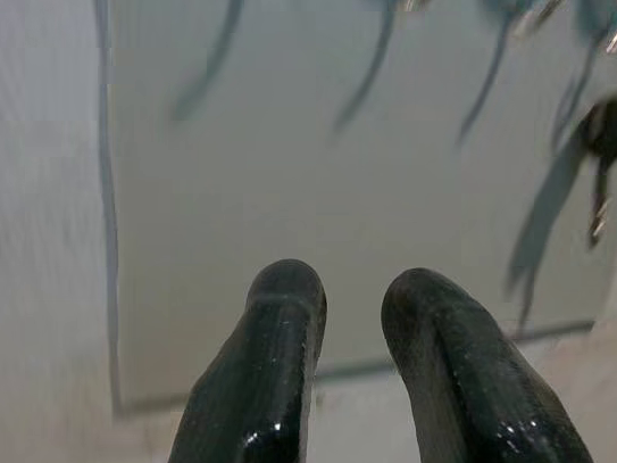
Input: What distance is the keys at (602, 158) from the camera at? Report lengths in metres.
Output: Roughly 0.274 m
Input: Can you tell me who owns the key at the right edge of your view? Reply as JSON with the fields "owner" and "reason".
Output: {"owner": null, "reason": "I can't tell who owns the key from a photo."}
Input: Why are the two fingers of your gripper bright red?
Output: They aren't red; both of my gripper's fingers are black.
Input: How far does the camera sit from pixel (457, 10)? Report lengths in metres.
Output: Roughly 0.218 m
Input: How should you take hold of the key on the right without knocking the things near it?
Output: I should approach slowly, pinch it gently by its head, and ease it away without brushing the neighbouring items.
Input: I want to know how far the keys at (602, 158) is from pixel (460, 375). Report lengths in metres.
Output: Roughly 0.269 m
